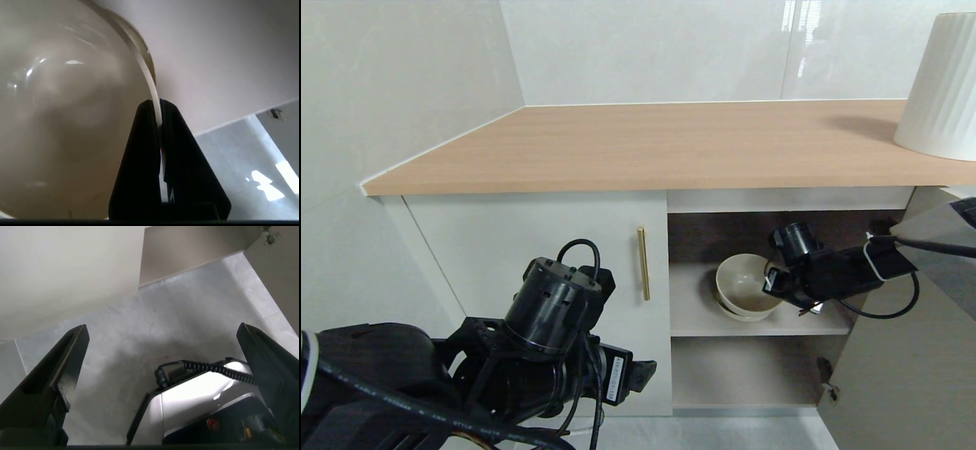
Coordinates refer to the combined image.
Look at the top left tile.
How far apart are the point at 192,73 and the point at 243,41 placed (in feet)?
0.170

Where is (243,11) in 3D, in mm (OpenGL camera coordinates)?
(84, 90, -181)

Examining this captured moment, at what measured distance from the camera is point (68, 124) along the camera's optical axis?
175mm

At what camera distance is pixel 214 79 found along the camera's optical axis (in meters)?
0.189

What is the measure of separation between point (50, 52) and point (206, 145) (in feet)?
1.736

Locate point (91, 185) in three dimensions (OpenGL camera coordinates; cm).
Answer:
(-4.5, -5.6, -15.4)

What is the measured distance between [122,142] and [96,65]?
2.56 inches

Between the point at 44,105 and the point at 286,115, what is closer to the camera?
the point at 44,105

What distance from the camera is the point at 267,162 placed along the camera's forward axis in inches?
22.52

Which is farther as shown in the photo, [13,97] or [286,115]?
[286,115]

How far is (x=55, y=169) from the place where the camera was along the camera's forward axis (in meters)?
0.164

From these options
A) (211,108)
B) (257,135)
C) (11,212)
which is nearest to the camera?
(11,212)

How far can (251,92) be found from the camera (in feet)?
0.596

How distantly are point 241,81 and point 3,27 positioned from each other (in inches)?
7.57

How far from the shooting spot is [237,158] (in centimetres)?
58.7

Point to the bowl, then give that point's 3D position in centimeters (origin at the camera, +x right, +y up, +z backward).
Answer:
[37, 106], at (-9.7, 0.5, -17.2)

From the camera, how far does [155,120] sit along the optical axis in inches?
4.02

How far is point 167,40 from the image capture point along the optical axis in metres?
0.199
